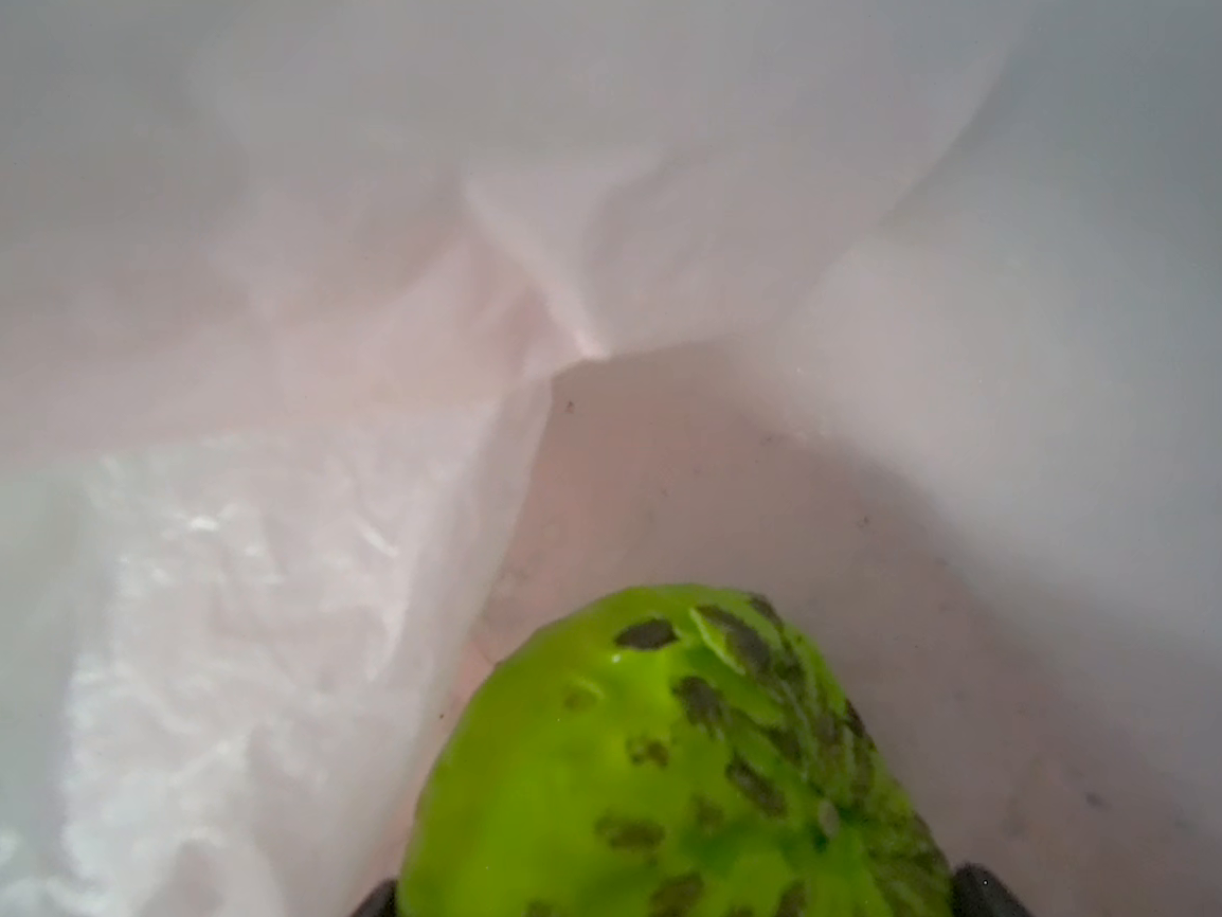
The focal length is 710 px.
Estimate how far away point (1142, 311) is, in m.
0.120
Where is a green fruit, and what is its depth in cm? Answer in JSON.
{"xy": [674, 893], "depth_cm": 6.9}
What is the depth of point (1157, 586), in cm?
11.5
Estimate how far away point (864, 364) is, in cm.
13.4
